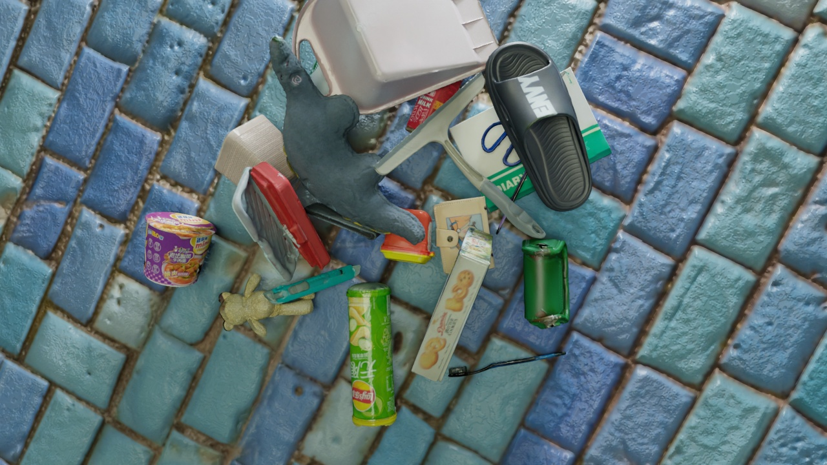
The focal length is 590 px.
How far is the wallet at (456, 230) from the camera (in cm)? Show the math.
Edges: (448, 200), (448, 274)
Actual size ≈ 11.7 cm
Apparent size = 274 - 200 = 74 px
Distance = focal length * actual size / apparent size = 590 * 11.7 / 74 = 93.3 cm
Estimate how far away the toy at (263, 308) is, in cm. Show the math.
Edges: (220, 295), (310, 312)
Actual size ≈ 15.1 cm
Apparent size = sqrt((310 - 220)^2 + (312 - 295)^2) = 92 px
Distance = focal length * actual size / apparent size = 590 * 15.1 / 92 = 96.8 cm
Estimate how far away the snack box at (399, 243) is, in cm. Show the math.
Edges: (407, 208), (407, 262)
Actual size ≈ 8.3 cm
Apparent size = 262 - 208 = 54 px
Distance = focal length * actual size / apparent size = 590 * 8.3 / 54 = 90.7 cm
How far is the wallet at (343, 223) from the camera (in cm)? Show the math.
Edges: (306, 206), (379, 235)
Actual size ≈ 12.2 cm
Apparent size = sqrt((379 - 306)^2 + (235 - 206)^2) = 79 px
Distance = focal length * actual size / apparent size = 590 * 12.2 / 79 = 91.1 cm
